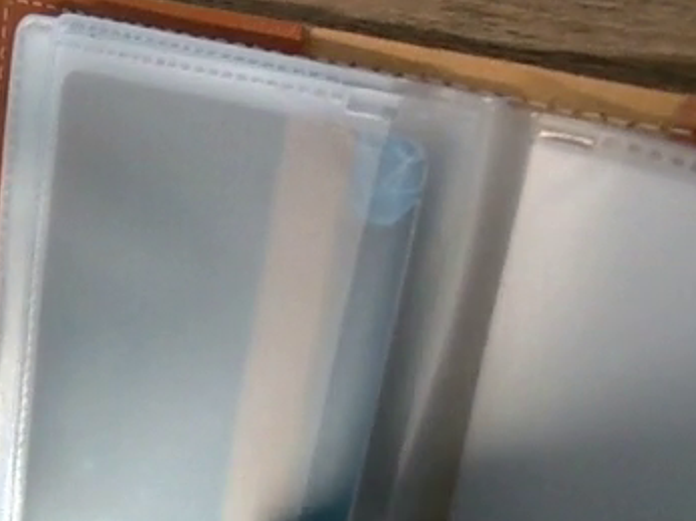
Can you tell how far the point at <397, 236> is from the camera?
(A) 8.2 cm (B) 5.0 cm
(A)
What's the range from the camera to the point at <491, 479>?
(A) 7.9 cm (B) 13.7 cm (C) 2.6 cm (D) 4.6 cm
(A)
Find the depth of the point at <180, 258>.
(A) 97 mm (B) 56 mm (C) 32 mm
(A)
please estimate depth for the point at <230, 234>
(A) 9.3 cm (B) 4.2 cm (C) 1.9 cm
(A)
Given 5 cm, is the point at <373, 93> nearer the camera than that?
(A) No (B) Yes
(A)
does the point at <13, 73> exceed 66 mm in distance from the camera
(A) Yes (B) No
(A)
